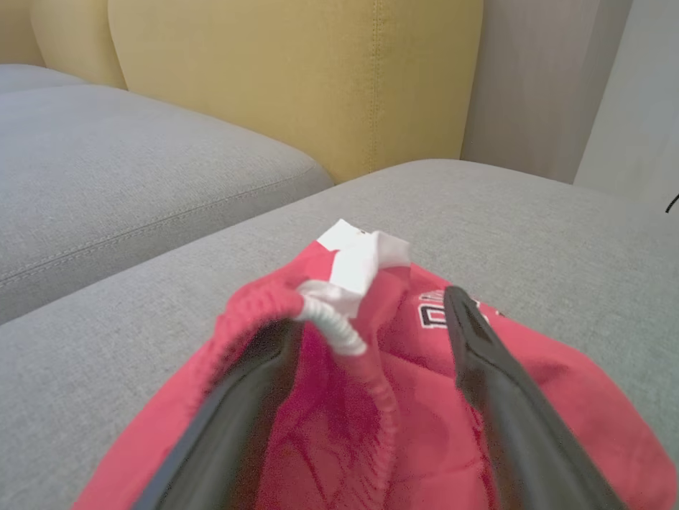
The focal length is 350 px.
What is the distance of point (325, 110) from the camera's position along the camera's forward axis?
587 mm

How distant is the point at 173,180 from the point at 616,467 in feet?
1.614

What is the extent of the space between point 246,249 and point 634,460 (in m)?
0.249

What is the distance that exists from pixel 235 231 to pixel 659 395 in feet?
0.980

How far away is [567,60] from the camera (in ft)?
1.864

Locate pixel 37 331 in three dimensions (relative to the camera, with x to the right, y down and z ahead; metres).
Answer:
(-0.175, 0.044, 0.212)

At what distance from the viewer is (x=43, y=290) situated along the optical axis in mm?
360

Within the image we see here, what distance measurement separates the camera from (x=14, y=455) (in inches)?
5.64

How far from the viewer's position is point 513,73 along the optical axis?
63.5 centimetres

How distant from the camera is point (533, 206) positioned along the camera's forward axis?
0.323 meters

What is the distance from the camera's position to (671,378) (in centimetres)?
15.8

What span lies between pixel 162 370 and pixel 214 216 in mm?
311

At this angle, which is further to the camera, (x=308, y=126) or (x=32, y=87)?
(x=32, y=87)

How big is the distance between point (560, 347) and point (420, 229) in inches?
7.23

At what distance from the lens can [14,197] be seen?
0.416 m

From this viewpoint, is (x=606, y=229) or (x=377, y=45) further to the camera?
(x=377, y=45)

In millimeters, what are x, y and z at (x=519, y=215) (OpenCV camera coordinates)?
(164, -36, 306)

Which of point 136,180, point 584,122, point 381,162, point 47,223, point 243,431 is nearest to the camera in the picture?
point 243,431

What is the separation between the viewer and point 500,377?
0.234 ft

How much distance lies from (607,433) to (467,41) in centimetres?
68.7

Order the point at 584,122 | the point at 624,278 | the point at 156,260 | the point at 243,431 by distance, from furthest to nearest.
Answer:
the point at 584,122
the point at 156,260
the point at 624,278
the point at 243,431

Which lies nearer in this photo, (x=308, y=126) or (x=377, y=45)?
(x=377, y=45)

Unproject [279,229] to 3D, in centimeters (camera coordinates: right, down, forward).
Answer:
(-4.8, -2.1, 29.8)
